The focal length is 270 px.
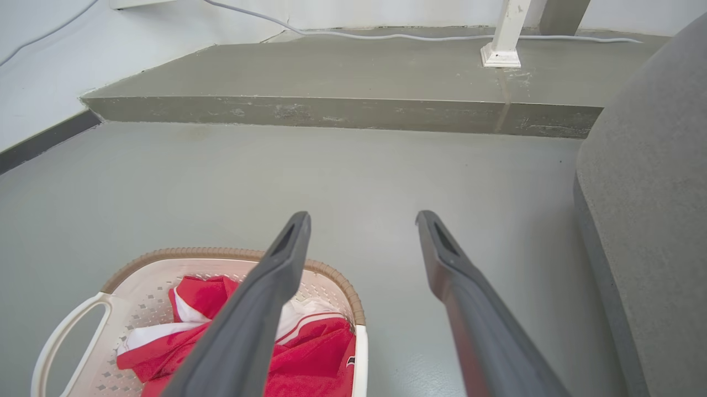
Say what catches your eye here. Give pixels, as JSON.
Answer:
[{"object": "white post", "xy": [506, 38]}, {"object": "grey floor", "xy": [221, 176]}, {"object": "grey upholstered seat", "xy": [652, 193]}, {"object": "laundry basket", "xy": [165, 254]}, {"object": "raised step", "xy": [331, 112]}]

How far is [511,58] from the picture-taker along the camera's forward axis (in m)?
0.560

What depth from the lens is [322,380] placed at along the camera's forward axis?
0.262 metres

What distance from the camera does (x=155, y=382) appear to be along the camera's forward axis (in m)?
0.274
